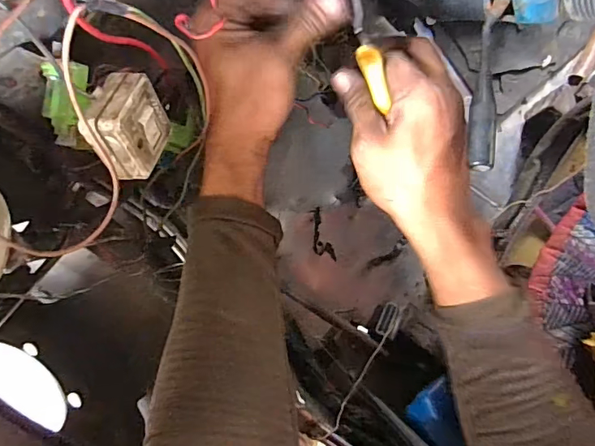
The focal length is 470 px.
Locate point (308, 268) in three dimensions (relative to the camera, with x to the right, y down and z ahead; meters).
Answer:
(0.021, 0.081, 0.860)

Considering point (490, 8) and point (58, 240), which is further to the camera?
point (58, 240)

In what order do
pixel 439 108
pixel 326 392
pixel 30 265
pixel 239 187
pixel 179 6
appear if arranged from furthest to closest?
pixel 326 392 → pixel 30 265 → pixel 179 6 → pixel 239 187 → pixel 439 108

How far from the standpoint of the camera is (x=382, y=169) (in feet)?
0.971

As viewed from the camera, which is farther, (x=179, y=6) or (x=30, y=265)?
(x=30, y=265)

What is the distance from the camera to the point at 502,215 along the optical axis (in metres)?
0.628

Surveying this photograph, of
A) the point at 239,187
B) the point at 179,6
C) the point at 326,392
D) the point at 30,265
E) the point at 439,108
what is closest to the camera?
the point at 439,108

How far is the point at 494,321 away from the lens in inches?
11.44

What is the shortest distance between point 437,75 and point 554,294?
1.121 ft

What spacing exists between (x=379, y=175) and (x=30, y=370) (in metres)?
0.489

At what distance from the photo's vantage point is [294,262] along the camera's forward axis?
2.817 ft

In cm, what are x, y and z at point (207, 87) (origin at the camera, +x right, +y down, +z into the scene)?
(-6.0, -9.2, 30.9)

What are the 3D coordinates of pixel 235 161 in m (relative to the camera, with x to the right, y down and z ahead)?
(-0.041, -0.042, 0.308)

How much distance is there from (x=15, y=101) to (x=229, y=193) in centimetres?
15.2

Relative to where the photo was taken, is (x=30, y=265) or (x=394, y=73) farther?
(x=30, y=265)

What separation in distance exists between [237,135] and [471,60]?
0.712 m

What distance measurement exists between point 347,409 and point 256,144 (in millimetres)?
618

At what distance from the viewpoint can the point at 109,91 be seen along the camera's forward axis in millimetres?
258

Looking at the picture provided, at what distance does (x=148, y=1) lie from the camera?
12.96 inches

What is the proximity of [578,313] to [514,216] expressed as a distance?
0.161 metres

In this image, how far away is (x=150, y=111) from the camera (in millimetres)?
269

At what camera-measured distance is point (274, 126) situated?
31.0 cm

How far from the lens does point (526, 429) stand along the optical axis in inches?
11.47
